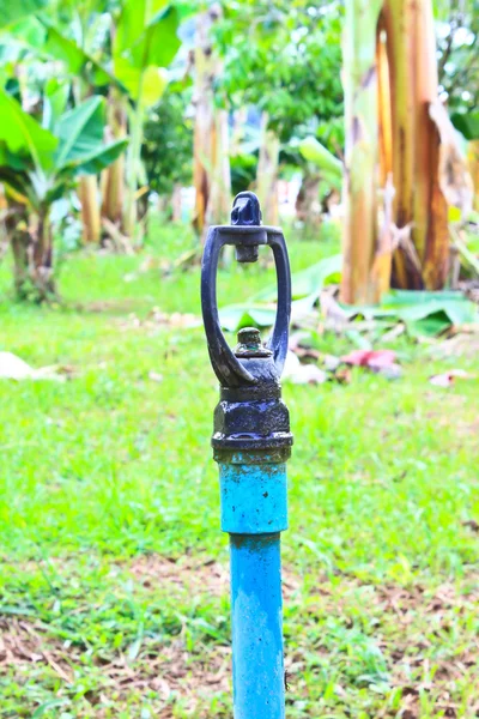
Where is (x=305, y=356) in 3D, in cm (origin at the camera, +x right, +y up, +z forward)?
(33, 2, 475)

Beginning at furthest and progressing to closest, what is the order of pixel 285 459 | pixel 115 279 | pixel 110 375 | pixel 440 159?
pixel 115 279
pixel 440 159
pixel 110 375
pixel 285 459

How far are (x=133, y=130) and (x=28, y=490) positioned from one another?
8682mm

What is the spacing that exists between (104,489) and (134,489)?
0.09 metres

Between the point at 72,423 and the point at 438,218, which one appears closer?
the point at 72,423

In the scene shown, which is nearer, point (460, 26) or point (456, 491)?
point (456, 491)

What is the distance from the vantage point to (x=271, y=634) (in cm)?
119

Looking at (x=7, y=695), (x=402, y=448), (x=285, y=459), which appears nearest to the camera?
(x=285, y=459)

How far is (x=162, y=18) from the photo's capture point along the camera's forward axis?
905 cm

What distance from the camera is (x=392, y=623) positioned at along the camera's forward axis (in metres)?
2.13

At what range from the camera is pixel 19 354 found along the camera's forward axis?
5.09m

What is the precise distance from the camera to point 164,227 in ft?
55.6

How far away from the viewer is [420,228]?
5.90m

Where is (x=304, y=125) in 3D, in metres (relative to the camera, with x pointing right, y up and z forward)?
(0.71, 2.55, 10.32)

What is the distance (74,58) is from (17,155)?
10.2ft

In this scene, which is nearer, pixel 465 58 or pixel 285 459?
pixel 285 459

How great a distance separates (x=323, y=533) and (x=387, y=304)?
3.26 meters

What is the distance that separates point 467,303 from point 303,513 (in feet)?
10.2

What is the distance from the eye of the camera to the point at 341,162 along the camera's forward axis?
19.4 feet

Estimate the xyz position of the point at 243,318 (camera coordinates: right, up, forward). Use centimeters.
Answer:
(2, 22, 510)

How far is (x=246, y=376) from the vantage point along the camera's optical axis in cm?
117

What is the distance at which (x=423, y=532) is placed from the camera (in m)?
2.55

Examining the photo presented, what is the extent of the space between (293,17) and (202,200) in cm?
206
